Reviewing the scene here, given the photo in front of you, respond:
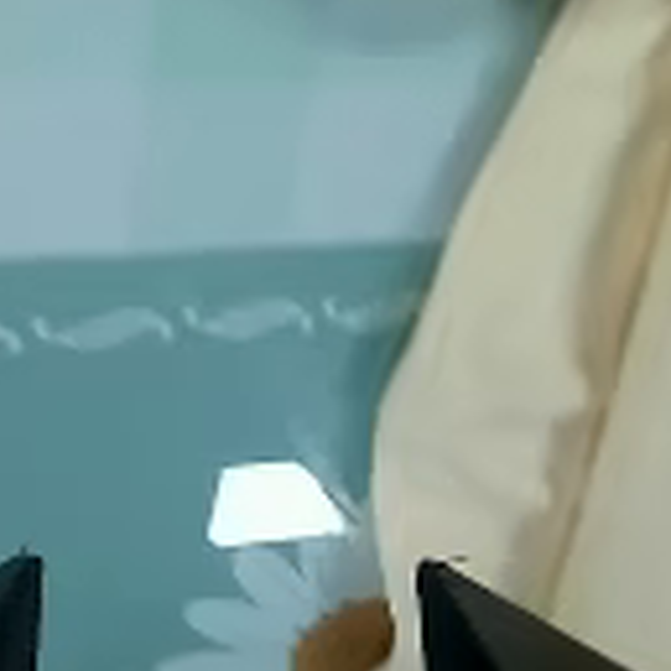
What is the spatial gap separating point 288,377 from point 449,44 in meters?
0.09

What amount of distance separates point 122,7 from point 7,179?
4.1cm

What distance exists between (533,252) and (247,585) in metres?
0.11

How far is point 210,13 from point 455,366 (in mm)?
113

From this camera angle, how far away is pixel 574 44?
29.8 centimetres

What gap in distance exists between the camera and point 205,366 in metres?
0.29

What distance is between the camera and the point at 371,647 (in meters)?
0.35

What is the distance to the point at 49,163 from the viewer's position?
0.25 m

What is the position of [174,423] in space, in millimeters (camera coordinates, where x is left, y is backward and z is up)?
(38, -291, -21)

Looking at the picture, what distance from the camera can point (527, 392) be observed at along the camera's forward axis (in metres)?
0.34

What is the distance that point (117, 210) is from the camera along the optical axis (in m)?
0.26

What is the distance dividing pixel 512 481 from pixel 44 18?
0.18 meters

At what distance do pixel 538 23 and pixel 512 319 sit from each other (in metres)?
0.07

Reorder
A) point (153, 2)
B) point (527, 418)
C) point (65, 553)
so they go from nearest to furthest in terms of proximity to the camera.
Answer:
point (153, 2), point (65, 553), point (527, 418)

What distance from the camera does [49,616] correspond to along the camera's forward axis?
0.977 feet

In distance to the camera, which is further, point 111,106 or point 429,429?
point 429,429

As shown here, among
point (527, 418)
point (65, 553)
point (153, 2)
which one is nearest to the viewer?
point (153, 2)

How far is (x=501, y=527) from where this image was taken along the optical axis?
0.36 meters

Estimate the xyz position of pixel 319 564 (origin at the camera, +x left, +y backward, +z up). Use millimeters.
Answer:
(4, -330, -61)

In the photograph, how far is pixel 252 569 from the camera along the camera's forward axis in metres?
0.32

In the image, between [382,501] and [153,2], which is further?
[382,501]

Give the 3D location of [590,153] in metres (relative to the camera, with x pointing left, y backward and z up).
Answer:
(-0.062, -0.313, 0.044)
